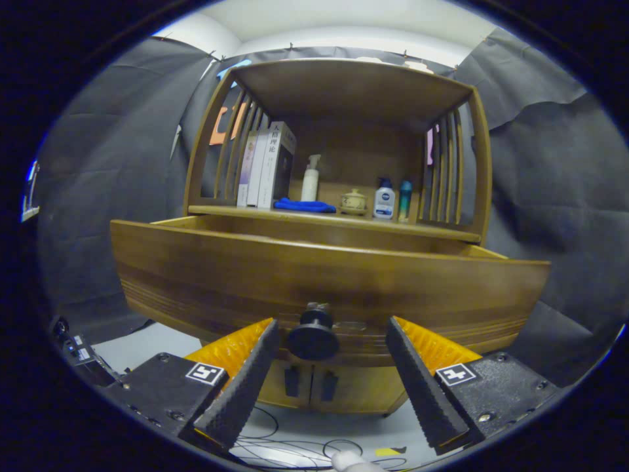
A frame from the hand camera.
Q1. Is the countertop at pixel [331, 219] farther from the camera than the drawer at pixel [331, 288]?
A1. yes

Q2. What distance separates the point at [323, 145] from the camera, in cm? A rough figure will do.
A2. The point at [323, 145] sits about 64 cm away.

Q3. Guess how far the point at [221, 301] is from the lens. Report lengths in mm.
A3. 174 mm from the camera.

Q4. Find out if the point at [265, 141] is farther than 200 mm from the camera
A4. yes

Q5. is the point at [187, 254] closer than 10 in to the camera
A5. yes

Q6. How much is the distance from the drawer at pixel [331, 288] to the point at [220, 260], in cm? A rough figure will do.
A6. I get 10 cm.

